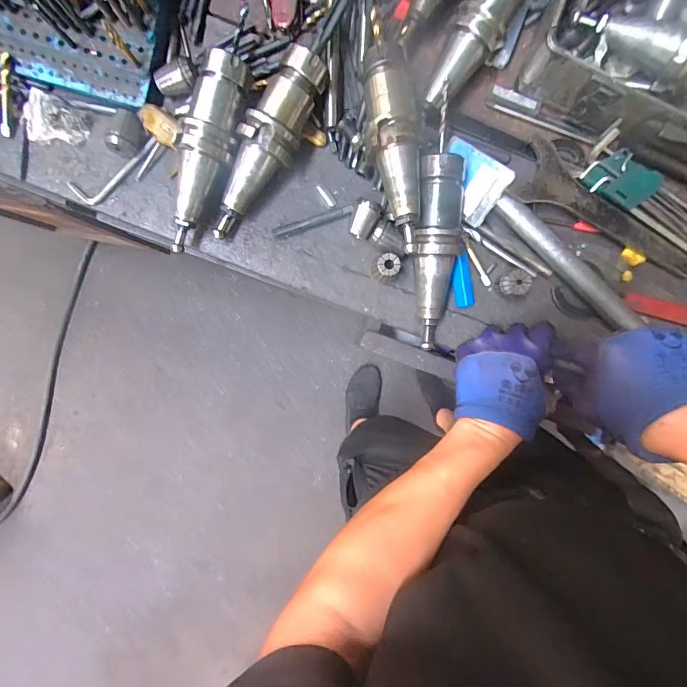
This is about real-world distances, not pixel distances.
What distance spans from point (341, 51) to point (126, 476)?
1303mm

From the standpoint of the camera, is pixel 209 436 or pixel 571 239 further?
pixel 209 436

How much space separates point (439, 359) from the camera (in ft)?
1.674

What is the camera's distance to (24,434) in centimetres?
123.4

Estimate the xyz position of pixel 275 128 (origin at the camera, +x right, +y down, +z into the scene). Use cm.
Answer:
(-6.6, -20.9, 39.6)

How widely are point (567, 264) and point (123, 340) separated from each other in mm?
1221

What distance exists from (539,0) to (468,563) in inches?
21.35

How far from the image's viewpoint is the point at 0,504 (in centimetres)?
120.7

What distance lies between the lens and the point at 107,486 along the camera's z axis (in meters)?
1.281

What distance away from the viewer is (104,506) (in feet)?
4.212

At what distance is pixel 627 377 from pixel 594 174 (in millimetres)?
255

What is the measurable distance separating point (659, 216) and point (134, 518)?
1475 mm

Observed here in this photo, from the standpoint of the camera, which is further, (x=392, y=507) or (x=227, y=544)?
(x=227, y=544)

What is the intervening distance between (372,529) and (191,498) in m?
1.131

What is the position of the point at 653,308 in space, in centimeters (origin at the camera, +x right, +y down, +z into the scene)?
(35.1, -3.9, 46.2)

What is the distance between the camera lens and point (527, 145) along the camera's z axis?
440mm

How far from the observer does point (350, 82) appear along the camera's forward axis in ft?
1.444

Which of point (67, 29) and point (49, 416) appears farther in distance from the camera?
point (49, 416)

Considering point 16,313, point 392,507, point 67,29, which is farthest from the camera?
point 16,313

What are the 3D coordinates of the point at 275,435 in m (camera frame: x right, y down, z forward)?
(-0.216, 0.292, 1.299)

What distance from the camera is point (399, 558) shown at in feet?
1.067

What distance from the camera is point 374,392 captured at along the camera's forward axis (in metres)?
1.246

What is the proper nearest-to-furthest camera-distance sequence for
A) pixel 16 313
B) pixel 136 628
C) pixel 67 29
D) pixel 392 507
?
pixel 392 507 < pixel 67 29 < pixel 16 313 < pixel 136 628
